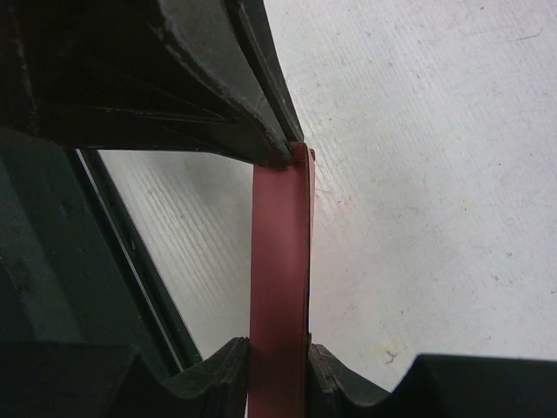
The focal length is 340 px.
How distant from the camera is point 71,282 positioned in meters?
0.203

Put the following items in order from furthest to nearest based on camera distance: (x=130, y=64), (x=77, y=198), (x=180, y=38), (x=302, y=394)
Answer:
(x=77, y=198), (x=302, y=394), (x=130, y=64), (x=180, y=38)

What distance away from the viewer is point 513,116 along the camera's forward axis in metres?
0.217

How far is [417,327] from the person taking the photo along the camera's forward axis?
0.686ft

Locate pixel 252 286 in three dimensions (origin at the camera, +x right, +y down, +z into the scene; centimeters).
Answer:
(-0.9, 2.9, 12.7)

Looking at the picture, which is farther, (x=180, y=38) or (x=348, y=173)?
(x=348, y=173)

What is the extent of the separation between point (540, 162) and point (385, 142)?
10.1 centimetres

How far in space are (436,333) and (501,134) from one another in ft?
0.435

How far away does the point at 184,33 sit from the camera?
0.187 feet

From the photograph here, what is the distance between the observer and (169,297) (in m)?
0.207

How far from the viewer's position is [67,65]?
7.5cm

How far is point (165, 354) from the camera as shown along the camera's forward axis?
20.4 centimetres

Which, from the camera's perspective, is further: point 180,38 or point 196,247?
point 196,247

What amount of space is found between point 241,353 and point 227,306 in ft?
0.321

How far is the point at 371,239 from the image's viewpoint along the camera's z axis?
0.211m

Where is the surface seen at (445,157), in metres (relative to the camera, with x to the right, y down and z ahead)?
(0.106, -0.032, 0.215)

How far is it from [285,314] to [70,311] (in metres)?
0.151

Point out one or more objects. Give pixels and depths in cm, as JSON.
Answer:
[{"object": "pink card", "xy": [278, 262], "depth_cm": 12.4}]
